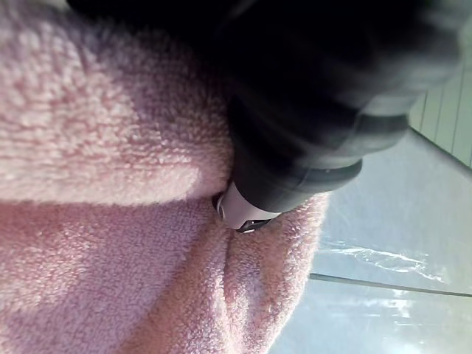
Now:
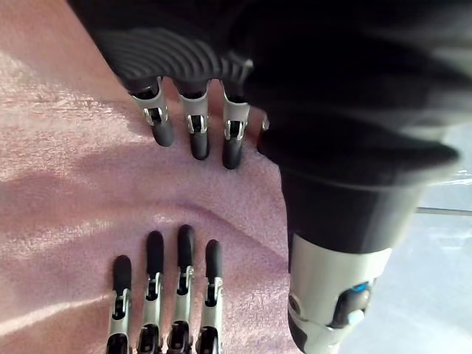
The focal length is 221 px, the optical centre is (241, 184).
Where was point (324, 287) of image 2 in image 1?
moved
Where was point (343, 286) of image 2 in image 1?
moved
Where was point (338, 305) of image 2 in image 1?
on the gripper
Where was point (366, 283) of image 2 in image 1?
on the gripper
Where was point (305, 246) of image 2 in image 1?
on the gripper
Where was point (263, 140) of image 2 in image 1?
on the gripper
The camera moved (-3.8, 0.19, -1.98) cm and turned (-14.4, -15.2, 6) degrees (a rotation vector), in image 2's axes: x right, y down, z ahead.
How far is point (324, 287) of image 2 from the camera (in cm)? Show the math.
Same point in image 1: it moved, so can't triangulate
Depth by eye: about 7.0 cm
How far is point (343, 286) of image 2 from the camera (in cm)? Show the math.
Same point in image 1: it moved, so can't triangulate
Depth by eye: about 6.7 cm
